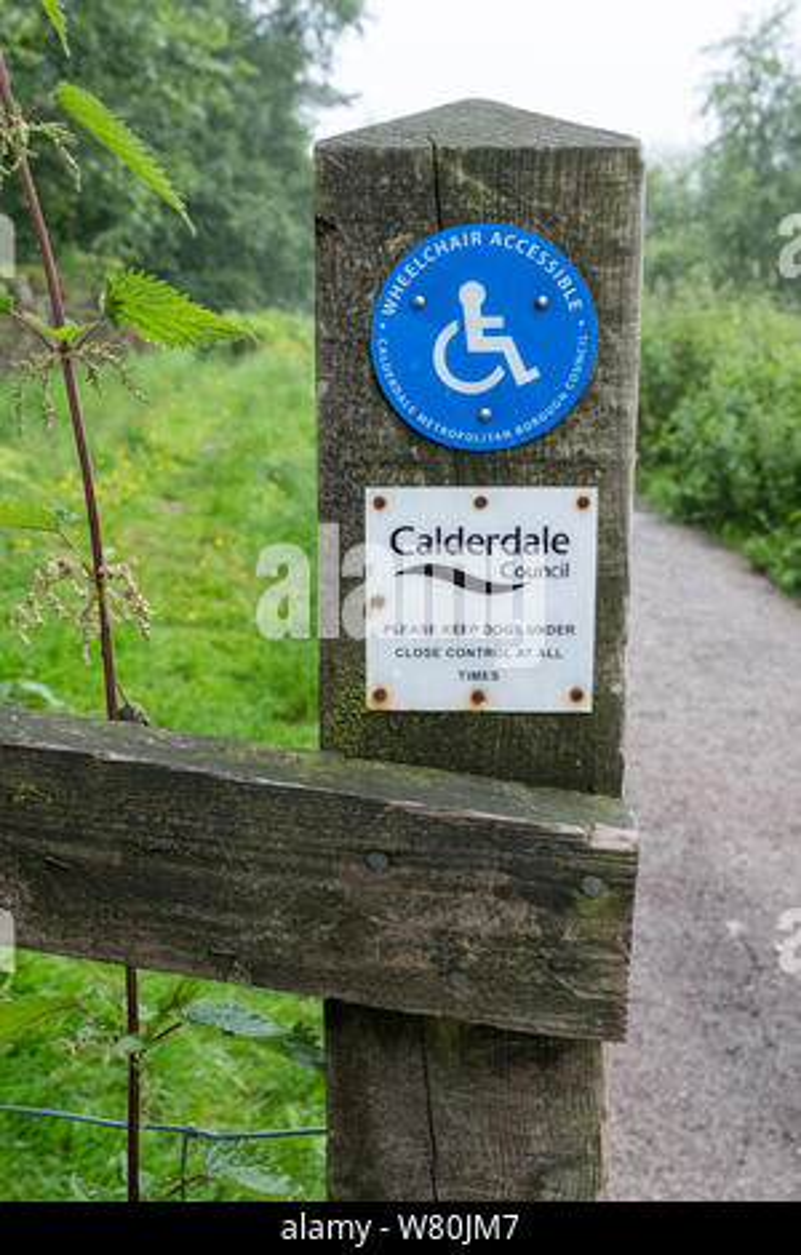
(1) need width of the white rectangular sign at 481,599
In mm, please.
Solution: approx. 100 millimeters
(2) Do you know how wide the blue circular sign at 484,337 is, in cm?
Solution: approx. 9.7 centimeters
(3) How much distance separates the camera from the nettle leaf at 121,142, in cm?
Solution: approx. 79.4 centimeters
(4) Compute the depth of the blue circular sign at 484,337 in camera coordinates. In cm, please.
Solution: approx. 77.2 centimeters
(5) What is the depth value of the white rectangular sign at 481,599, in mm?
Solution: approx. 797 millimeters
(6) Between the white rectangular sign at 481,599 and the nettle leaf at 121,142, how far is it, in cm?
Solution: approx. 25.5 centimeters
